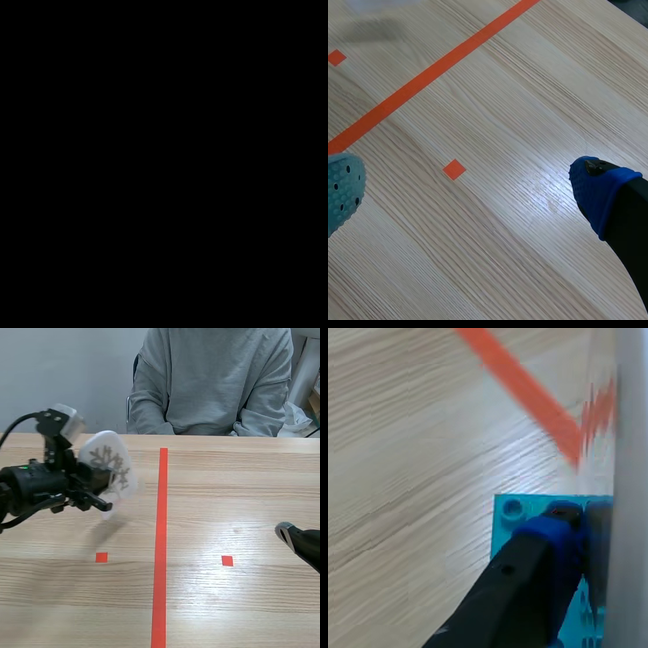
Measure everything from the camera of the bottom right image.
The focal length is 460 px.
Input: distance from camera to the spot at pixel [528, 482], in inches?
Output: 10.5 in.
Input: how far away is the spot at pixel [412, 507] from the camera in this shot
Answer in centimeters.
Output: 26.4 cm.
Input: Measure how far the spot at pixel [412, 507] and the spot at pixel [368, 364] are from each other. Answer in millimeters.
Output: 117 mm.
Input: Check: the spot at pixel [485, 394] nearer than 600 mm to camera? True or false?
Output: True.
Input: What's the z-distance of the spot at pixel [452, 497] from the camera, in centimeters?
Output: 26.6 cm.
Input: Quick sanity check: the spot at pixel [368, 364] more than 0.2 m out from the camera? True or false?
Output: True.
